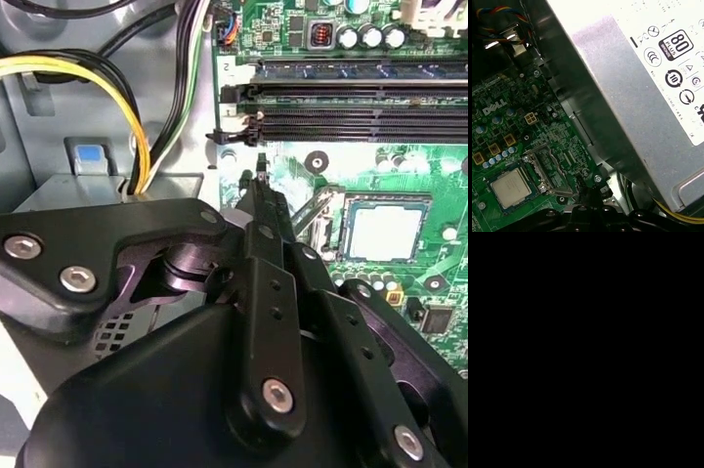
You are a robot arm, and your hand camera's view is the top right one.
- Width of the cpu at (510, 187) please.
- 3.1 cm
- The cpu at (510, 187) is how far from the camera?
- 19.4 cm
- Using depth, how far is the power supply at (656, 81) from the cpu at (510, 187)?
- 17.9 cm
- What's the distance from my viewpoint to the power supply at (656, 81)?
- 7.0 cm
